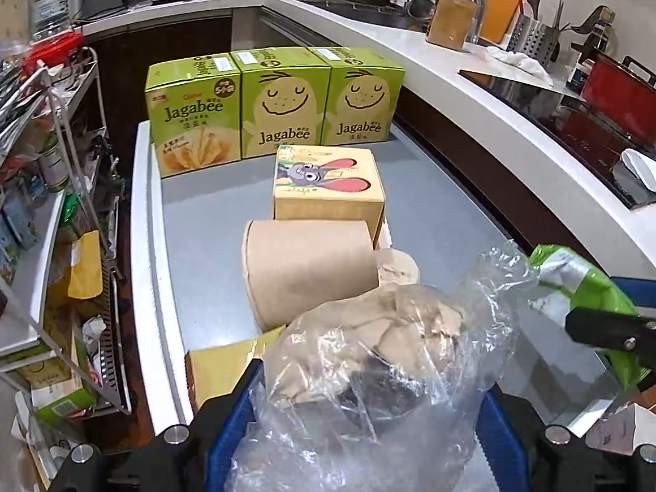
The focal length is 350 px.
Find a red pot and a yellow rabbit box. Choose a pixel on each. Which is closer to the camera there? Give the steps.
Red pot: pixel (615, 90), depth ~ 45.6 cm
Yellow rabbit box: pixel (319, 182), depth ~ 25.5 cm
Compare the depths: 25.5 < 45.6
Closer: yellow rabbit box
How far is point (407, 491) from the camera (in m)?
0.082
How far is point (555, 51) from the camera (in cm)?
69.0
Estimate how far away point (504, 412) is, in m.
0.083
